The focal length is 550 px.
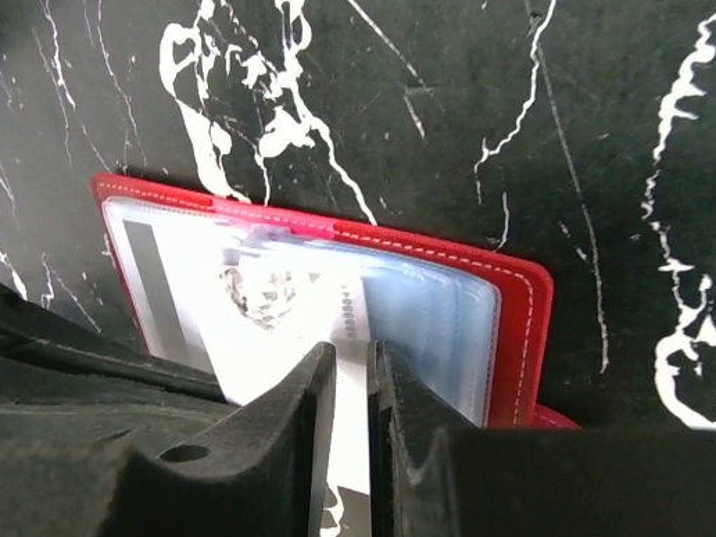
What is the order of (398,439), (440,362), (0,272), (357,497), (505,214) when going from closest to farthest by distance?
(398,439) → (505,214) → (440,362) → (357,497) → (0,272)

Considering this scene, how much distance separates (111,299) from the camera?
0.24 metres

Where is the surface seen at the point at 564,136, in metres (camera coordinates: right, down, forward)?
(0.040, -0.026, 0.106)

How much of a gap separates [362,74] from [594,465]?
0.11 metres

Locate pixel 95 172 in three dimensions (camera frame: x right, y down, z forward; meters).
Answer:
(-0.094, -0.034, 0.200)

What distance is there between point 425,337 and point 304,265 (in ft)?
0.12

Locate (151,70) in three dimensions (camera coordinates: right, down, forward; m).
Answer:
(-0.059, -0.057, 0.160)

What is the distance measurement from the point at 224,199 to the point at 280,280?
0.108ft

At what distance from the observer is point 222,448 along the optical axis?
2.90 inches

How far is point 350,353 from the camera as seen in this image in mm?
155

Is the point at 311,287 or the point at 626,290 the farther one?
the point at 311,287

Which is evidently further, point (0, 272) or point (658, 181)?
point (0, 272)

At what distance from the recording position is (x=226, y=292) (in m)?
0.17

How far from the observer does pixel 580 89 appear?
0.10m

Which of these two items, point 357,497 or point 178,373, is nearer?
point 178,373

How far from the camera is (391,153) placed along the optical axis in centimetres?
12.9

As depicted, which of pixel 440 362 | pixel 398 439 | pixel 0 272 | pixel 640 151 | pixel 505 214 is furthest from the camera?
pixel 0 272

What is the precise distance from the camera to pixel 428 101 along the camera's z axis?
0.387ft

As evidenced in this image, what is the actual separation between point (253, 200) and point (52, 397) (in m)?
0.08

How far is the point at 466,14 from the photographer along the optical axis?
0.347ft

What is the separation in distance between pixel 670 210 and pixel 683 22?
32 mm

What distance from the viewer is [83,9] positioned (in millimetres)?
164

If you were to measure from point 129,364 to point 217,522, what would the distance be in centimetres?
13.4
